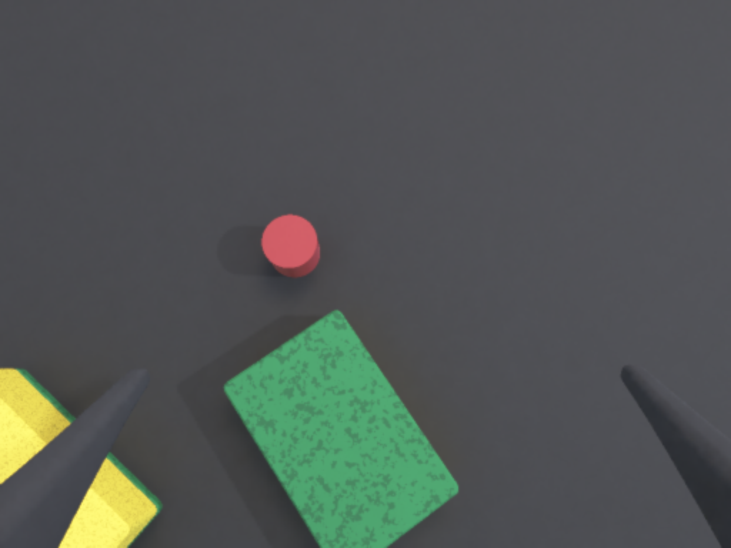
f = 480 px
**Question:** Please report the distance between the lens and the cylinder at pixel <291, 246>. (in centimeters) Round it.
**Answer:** Approx. 24cm

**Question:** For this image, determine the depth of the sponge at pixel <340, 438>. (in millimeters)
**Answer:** Approx. 217mm

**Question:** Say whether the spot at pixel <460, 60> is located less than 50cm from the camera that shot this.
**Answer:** Yes

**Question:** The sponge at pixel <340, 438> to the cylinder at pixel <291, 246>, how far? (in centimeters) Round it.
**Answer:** Approx. 9cm

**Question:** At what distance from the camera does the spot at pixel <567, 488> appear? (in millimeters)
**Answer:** Approx. 240mm

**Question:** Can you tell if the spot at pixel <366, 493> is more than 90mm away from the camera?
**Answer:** Yes

